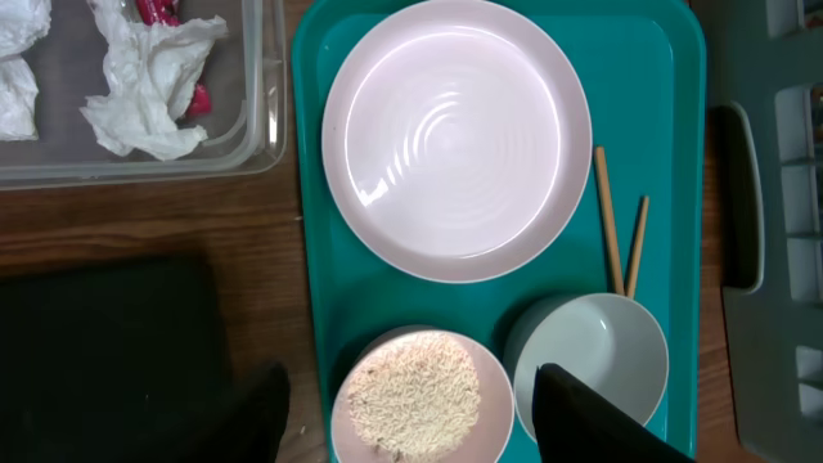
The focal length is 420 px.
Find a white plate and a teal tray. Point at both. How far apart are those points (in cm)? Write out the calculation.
White plate: at (458, 124), depth ≈ 29.1 cm
Teal tray: at (630, 40), depth ≈ 31.4 cm
Difference across the image ≈ 15.1 cm
Depth difference = 31.4 − 29.1 = 2.3 cm
Straight-line distance = √(difference across the image² + depth difference²) = √(15.1² + 2.3²) = 15.3 cm
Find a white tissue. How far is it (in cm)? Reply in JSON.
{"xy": [156, 58], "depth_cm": 21.0}
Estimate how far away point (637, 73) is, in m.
0.319
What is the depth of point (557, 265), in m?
0.324
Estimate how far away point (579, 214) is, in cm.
32.3
